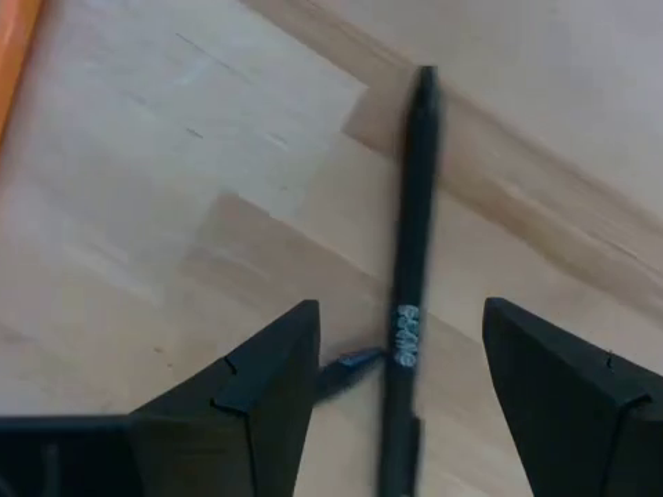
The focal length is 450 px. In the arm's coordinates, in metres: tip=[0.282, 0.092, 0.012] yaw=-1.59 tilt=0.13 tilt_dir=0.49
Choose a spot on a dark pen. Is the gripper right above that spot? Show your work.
Dark pen: at (408, 262)
Going straight down, the gripper lands at: (410, 295)
Error right in the image ≈ 0.000 m
Error up in the image ≈ 0.010 m
Image right, in the arm's axes = (cos(yaw), sin(yaw)) = (cos(-1.59), sin(-1.59)) = (-0.019, -1.000)
Image up, in the arm's axes = (-sin(yaw), cos(yaw)) = (1.000, -0.019)
Move = error right × image right + error up × image up = 0.000 × (-0.019, -1.000) + 0.010 × (1.000, -0.019) = (0.010, 0.000) m
Target = tip + move = (0.282, 0.092) + (0.010, 0.000) = (0.292, 0.092) m
Distance to move = √(0.010² + 0.000²) = 0.010 m
Lined up (within 0.02 m)? 0.010 < 0.02, so yes
